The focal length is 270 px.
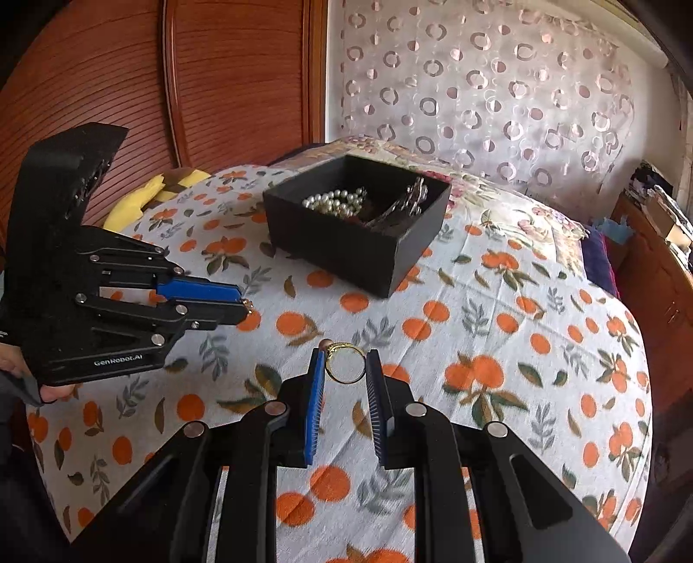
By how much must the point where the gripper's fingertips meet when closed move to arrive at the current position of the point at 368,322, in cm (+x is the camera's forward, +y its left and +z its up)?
(5.8, -1.5, 1.5)

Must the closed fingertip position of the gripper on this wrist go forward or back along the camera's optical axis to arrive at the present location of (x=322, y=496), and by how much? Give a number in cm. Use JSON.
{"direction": "back", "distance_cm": 2.2}

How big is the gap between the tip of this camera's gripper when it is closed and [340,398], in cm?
3.3

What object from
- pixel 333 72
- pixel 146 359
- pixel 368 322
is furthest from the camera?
pixel 333 72

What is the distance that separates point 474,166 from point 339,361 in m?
2.061

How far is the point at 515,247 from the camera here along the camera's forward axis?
0.254m

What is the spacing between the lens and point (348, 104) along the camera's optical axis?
182.9 centimetres

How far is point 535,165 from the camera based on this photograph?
1392mm

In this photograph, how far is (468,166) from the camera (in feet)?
5.596

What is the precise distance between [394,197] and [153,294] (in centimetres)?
26.2

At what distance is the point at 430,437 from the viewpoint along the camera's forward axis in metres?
0.063

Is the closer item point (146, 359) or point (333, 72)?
point (146, 359)

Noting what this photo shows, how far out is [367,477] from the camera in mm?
116

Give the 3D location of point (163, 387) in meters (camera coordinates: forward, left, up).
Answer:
(0.143, 0.124, -0.065)

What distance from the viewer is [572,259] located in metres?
0.724

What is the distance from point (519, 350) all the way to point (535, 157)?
197.5 centimetres

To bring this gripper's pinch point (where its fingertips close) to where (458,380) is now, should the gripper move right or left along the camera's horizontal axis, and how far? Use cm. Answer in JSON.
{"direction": "right", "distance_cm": 7.2}

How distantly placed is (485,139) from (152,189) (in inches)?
78.15

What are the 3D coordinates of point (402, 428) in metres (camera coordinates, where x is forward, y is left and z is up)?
(0.072, -0.017, -0.041)

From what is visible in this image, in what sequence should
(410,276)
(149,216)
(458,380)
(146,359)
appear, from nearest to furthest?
(146,359) < (458,380) < (410,276) < (149,216)

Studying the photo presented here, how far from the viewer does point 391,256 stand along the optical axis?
16.9 centimetres

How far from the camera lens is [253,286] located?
210 mm

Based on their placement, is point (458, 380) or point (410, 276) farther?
point (410, 276)

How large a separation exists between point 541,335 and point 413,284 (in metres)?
0.121

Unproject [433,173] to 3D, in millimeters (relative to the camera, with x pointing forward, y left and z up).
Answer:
(1090, -403, 544)

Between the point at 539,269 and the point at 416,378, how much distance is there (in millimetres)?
197

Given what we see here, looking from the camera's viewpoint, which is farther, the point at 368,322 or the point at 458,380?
the point at 368,322
